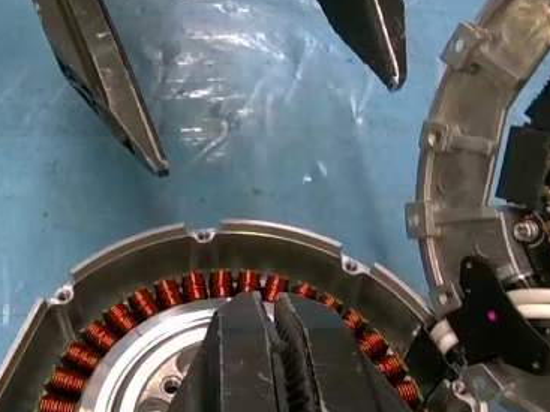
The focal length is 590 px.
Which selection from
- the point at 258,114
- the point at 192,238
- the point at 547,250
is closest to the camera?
the point at 547,250

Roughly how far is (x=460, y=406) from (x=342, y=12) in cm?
11.5

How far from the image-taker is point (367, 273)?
5.03 inches

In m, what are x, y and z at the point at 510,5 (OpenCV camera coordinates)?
(0.040, -0.034, 0.110)

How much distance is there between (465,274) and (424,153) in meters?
0.03

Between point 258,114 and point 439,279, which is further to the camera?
point 258,114

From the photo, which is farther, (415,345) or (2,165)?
(2,165)

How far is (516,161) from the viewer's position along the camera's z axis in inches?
4.29

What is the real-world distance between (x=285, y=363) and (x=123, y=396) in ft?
0.17

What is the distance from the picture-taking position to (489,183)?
111mm

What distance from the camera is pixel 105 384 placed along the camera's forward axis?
113 mm

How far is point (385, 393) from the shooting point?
71 millimetres

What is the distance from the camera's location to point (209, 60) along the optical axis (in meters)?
0.24

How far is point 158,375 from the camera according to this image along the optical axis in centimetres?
11.5

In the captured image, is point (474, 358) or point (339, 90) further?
point (339, 90)

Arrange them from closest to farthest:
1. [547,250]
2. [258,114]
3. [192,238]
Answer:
[547,250] < [192,238] < [258,114]

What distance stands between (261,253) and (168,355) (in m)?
0.03

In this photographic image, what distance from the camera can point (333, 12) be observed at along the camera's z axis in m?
0.18

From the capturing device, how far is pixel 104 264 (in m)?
0.13

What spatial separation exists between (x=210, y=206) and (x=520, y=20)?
0.10 metres

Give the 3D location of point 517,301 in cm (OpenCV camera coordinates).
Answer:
(4.0, 1.6, 10.3)

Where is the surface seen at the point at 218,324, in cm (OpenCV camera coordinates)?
(-0.8, 1.7, 8.1)

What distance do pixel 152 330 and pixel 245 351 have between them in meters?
0.05
